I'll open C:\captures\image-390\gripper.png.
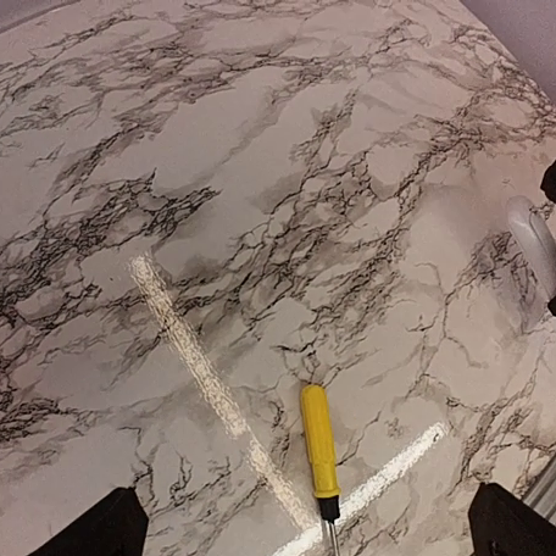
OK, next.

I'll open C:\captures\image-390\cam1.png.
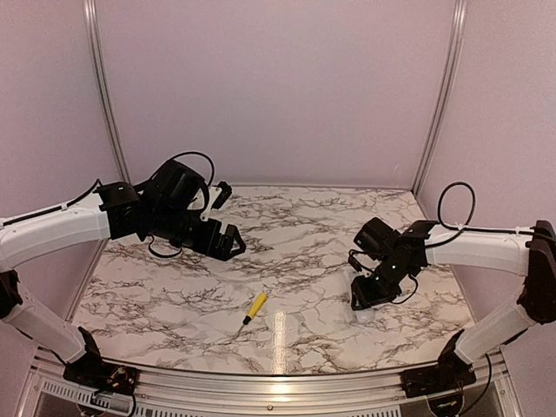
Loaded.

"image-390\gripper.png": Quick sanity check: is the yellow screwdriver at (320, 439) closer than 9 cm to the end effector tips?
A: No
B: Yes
A
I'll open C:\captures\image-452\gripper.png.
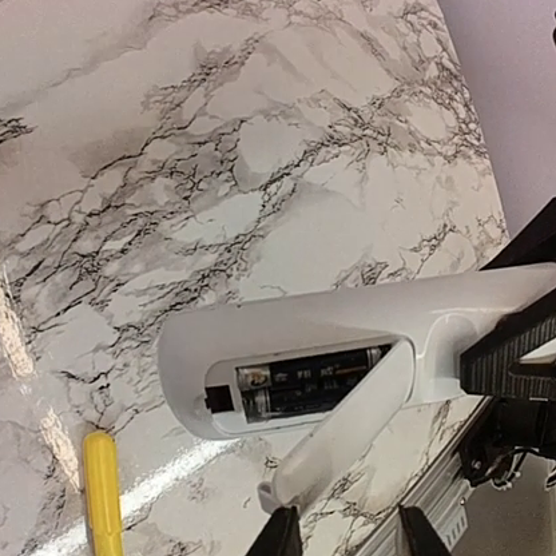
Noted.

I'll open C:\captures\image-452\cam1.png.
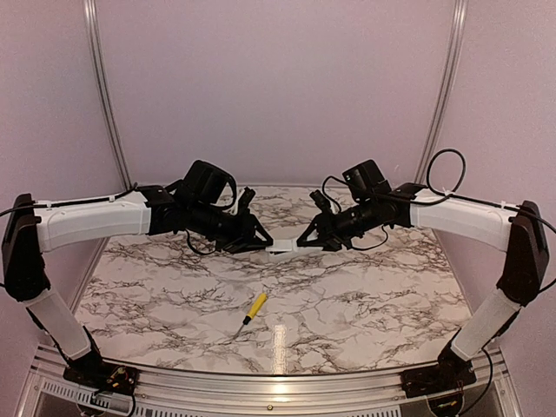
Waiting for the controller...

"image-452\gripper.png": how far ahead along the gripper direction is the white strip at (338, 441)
1.6 cm.
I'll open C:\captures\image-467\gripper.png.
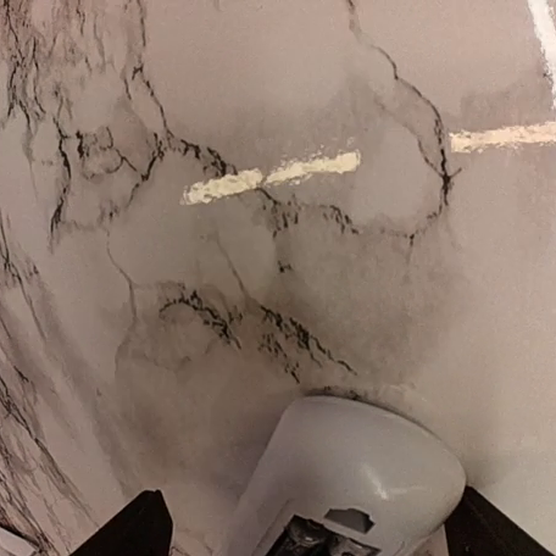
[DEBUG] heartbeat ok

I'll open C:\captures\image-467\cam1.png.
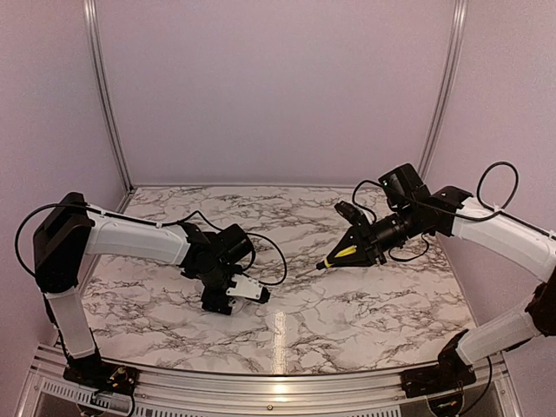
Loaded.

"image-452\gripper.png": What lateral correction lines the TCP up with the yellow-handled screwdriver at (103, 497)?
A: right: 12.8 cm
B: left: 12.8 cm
B
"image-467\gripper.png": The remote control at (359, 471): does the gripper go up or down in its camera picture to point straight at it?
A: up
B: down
A
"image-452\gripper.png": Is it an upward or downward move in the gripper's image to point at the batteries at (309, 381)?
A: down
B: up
B
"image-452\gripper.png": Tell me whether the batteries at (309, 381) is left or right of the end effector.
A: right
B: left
B
